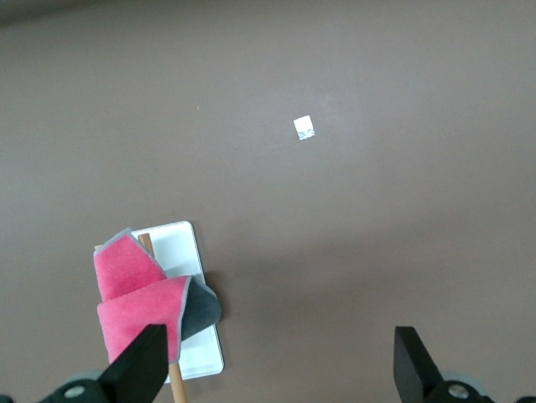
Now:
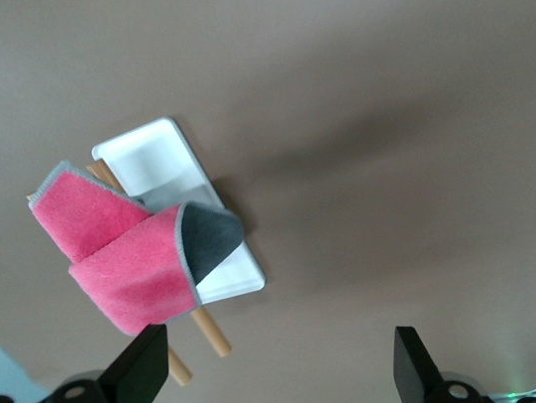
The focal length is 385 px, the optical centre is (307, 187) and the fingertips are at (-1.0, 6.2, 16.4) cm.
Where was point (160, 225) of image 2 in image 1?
[175, 284]
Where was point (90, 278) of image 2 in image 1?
[114, 313]
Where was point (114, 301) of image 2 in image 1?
[123, 335]
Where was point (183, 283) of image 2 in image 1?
[174, 335]
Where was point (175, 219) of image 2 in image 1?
[185, 283]
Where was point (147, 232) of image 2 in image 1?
[164, 287]
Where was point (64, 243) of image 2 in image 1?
[105, 284]
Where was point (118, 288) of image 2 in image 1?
[130, 325]
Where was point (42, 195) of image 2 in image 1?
[106, 246]
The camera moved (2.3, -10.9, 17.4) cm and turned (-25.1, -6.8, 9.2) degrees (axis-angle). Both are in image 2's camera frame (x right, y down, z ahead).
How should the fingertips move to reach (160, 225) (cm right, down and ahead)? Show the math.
Same point in image 1: (175, 284)
Lens distortion: small
Without the rotation = (175, 284) rotated by (25.1, 6.8, -9.2) degrees = (230, 128)
Parallax in y = 128 - 225 = -97 px
Pixels from centre = 128 - 187 = -59 px
Depth = (focal length * move down - pixels from centre * move ahead) / parallax = (385 * (-10.9) - (-59) * 17.4) / (-97) = (-4196.5 - (-1026.6)) / (-97) = -3169.9 / (-97) = 32.7 cm
Right of the camera = (x - centre x) * depth / focal length = (160 - 307) * 32.7 / 385 = -12.5 cm
Down from the camera = (y - centre y) * depth / focal length = (225 - 187) * 32.7 / 385 = 3.2 cm
From the fingertips = (right, down, depth) - fingertips = (-12.5, 3.2, 32.7) - (-1.0, 6.2, 16.4) = (-11.5, -3.0, 16.3) cm
Would closing now pinch that exact spot? no
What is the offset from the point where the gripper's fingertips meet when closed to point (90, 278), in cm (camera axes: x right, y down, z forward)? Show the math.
Same point in image 1: (114, 313)
Lens distortion: small
Without the rotation = (114, 313) rotated by (25.1, 6.8, -9.2) degrees = (184, 161)
Parallax in y = 161 - 278 = -117 px
Pixels from centre = 161 - 187 = -26 px
Depth = (focal length * move down - pixels from centre * move ahead) / parallax = (385 * (-10.9) - (-26) * 17.4) / (-117) = (-4196.5 - (-452.4)) / (-117) = -3744.1 / (-117) = 32.0 cm
Right of the camera = (x - centre x) * depth / focal length = (90 - 307) * 32.0 / 385 = -18.0 cm
Down from the camera = (y - centre y) * depth / focal length = (278 - 187) * 32.0 / 385 = 7.6 cm
From the fingertips = (right, down, depth) - fingertips = (-18.0, 7.6, 32.0) - (-1.0, 6.2, 16.4) = (-17.0, 1.4, 15.6) cm
Would closing now pinch that exact spot? no
